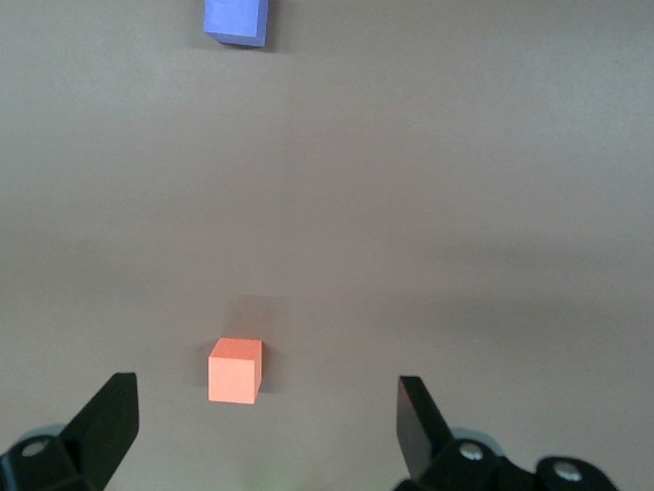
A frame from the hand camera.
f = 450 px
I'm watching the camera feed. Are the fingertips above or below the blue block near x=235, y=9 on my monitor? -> In the image, the fingertips are below the blue block near x=235, y=9.
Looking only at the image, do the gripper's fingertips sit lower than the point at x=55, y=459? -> No.
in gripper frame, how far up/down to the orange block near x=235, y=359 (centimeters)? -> Move the gripper 16.5 centimeters down.
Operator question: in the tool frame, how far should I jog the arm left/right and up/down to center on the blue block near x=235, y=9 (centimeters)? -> Go 5.8 centimeters left and 25.2 centimeters up.
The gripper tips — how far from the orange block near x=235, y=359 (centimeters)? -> Distance is 43.7 centimeters.
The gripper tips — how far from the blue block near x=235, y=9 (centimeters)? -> Distance is 43.7 centimeters.
